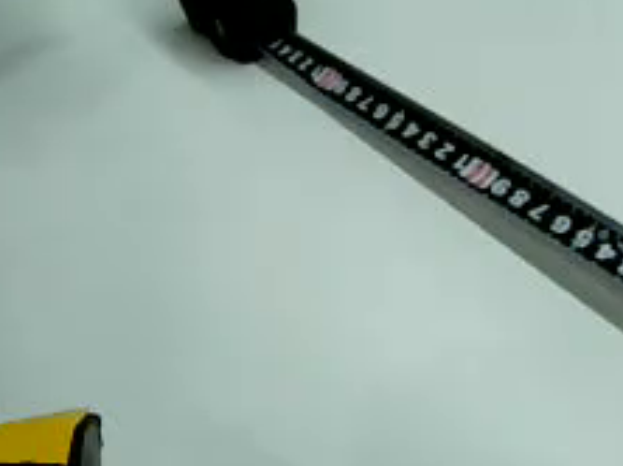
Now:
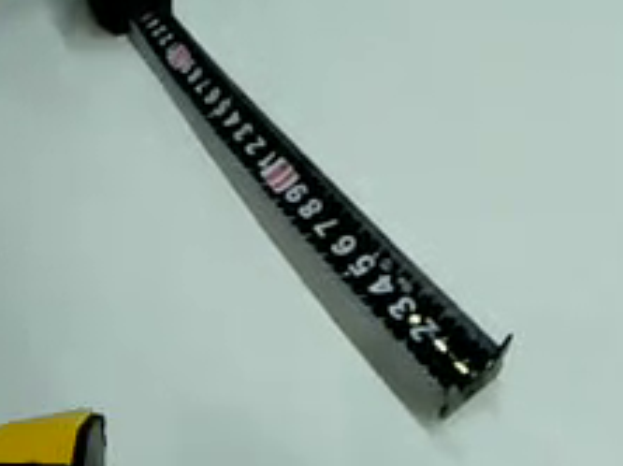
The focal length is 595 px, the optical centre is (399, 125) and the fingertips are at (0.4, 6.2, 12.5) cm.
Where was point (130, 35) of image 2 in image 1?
[262, 62]
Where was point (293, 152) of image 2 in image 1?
[487, 152]
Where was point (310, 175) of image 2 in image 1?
[510, 169]
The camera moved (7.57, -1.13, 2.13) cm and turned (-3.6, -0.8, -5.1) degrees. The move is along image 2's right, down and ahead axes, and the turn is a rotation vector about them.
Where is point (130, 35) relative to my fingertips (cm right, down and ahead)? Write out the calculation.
In image 1: (262, 62)
Lens distortion: too large to triangulate
Depth by eye ≈ 28.8 cm
Right of the camera ≈ -14.2 cm
Down from the camera ≈ -4.8 cm
Offset = (right, down, depth) - fingertips = (-14.2, -4.8, 28.8) - (0.4, 6.2, 12.5) = (-14.6, -11.0, 16.3) cm
Would closing now pinch that exact spot? no
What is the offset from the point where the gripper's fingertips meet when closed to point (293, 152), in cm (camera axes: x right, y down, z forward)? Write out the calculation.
In image 1: (487, 152)
Lens distortion: small
Without the rotation = (487, 152) rotated by (3.6, 0.8, 5.1) degrees = (494, 123)
Parallax in x = 494 - 293 = 201 px
Pixels from centre = 494 - 399 = 95 px
Depth = (focal length * move right - pixels from centre * move ahead) / parallax = (595 * 7.57 - 95 * 2.13) / 201 = (4504.15 - 202.35) / 201 = 4301.8 / 201 = 21.4 cm
Right of the camera = (x - centre x) * depth / focal length = (293 - 399) * 21.4 / 595 = -3.8 cm
Down from the camera = (y - centre y) * depth / focal length = (152 - 125) * 21.4 / 595 = 1.0 cm
Offset = (right, down, depth) - fingertips = (-3.8, 1.0, 21.4) - (0.4, 6.2, 12.5) = (-4.2, -5.2, 8.9) cm
Would closing now pinch that exact spot? no
